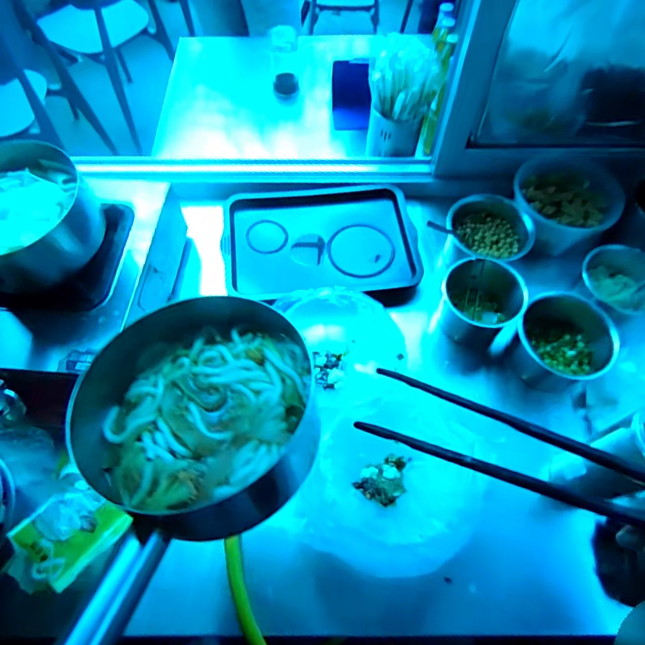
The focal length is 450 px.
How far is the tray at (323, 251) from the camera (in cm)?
78.2
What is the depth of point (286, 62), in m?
1.034
